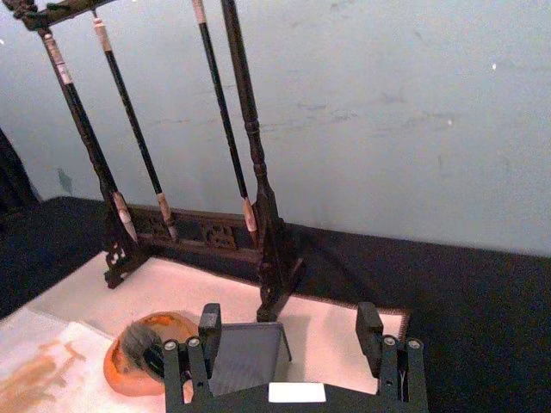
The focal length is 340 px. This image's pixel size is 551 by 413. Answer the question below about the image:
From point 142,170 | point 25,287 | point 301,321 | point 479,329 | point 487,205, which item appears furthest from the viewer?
point 142,170

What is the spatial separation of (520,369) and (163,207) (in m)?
0.374

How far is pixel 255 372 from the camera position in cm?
26.4

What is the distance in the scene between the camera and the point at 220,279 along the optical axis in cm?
45.0

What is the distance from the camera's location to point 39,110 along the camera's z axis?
2.523ft

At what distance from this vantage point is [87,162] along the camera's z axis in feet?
2.545

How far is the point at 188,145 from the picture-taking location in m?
0.578

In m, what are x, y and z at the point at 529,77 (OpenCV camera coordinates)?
(0.236, -0.119, 0.310)

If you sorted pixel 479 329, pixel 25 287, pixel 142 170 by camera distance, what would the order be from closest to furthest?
pixel 479 329, pixel 25 287, pixel 142 170

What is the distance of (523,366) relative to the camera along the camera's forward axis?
26.7 centimetres

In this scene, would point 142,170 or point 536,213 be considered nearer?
point 536,213

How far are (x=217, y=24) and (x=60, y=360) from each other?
17.34 inches

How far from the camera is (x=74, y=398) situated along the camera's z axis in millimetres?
327

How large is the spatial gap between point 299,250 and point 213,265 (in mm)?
122

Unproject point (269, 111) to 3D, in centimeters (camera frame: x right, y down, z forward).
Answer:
(-0.6, -13.1, 46.6)

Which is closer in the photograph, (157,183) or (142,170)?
(157,183)

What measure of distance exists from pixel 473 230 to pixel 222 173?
0.375 m

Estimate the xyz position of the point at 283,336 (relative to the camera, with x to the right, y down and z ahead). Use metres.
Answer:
(0.009, 0.114, 0.297)

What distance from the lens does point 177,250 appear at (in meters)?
0.531

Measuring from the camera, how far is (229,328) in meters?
0.303

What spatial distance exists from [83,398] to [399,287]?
0.339 m

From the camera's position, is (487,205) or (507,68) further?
(487,205)

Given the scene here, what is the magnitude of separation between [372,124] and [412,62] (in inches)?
3.13
